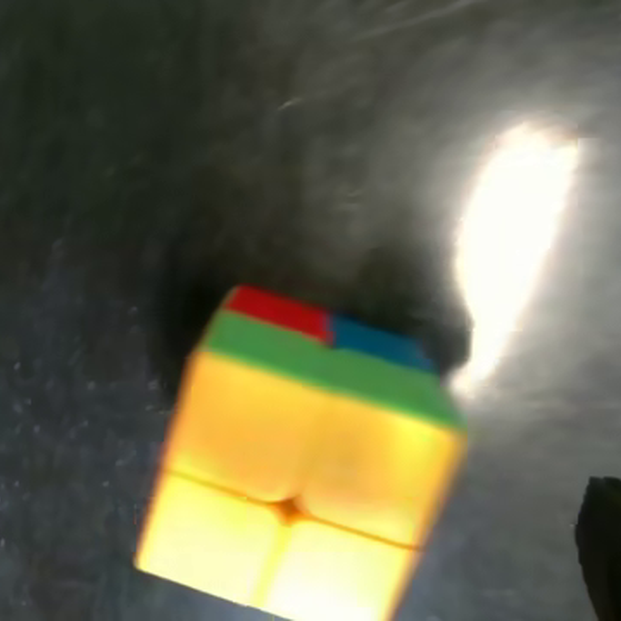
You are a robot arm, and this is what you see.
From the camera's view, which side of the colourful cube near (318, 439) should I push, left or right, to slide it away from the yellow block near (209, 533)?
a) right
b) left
b)

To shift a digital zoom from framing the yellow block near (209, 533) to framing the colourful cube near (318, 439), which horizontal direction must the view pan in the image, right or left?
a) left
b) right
b)

